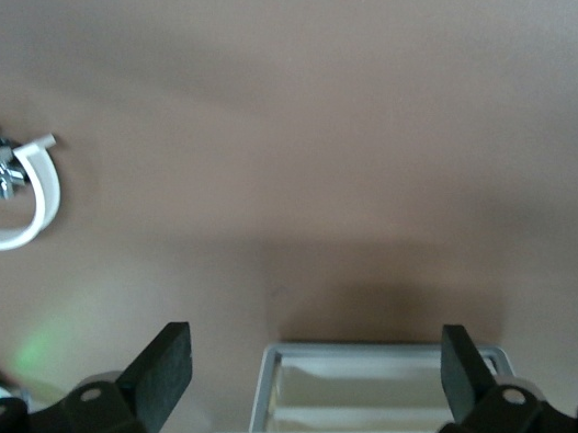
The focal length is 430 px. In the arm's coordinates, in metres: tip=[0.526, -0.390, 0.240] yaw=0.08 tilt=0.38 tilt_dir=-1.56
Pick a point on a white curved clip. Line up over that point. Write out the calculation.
White curved clip: at (33, 155)
Where the gripper would land: (337, 131)
Error right in the picture ≈ -0.278 m
Error up in the picture ≈ -0.015 m
Picture right, in the arm's axes = (cos(yaw), sin(yaw)) = (cos(0.08), sin(0.08)) = (0.997, 0.080)
Picture up, in the arm's axes = (-sin(yaw), cos(yaw)) = (-0.080, 0.997)
Move = error right × picture right + error up × picture up = -0.278 × (0.997, 0.080) + (-0.015) × (-0.080, 0.997) = (-0.276, -0.037) m
Goal = tip + move = (0.526, -0.390) + (-0.276, -0.037) = (0.250, -0.427) m
Length of the move = √((-0.276)² + (-0.037)²) = 0.278 m
Lined up before moving (within 0.02 m)? 0.278 ≥ 0.02, so no
